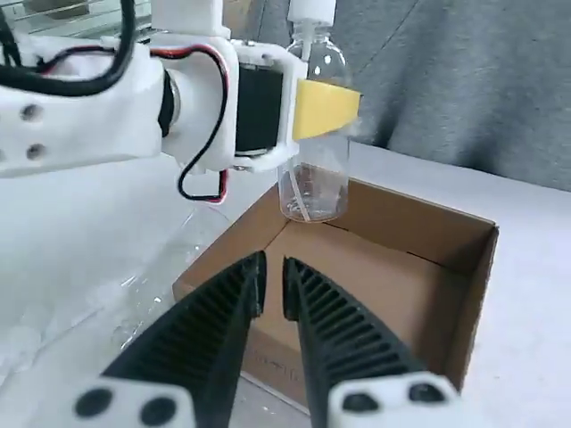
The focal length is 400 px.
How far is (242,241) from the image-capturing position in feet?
1.022

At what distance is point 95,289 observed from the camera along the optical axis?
0.978 ft

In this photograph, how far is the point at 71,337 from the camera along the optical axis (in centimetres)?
26.5

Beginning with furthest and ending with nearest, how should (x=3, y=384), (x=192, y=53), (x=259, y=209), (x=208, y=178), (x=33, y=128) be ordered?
(x=208, y=178) > (x=259, y=209) > (x=3, y=384) > (x=192, y=53) > (x=33, y=128)

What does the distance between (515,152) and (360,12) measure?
23.4 cm

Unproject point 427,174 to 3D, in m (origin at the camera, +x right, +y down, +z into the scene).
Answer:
(0.157, -0.047, 0.473)

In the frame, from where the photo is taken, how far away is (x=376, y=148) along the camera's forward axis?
0.519m

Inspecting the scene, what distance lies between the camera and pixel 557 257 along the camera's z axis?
372 millimetres

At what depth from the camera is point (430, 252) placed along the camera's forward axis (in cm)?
33.4

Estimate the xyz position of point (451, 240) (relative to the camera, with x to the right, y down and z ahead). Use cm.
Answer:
(12.2, 2.0, 31.4)

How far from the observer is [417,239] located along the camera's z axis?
331mm

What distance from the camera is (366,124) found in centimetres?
51.5

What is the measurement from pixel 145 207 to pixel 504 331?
0.319m

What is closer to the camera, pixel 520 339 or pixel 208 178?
pixel 520 339

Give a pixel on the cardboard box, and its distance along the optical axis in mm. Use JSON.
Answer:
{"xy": [419, 241], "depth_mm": 331}

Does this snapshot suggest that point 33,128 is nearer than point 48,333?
Yes

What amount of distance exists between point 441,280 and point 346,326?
251 millimetres

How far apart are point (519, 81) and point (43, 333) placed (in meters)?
0.479
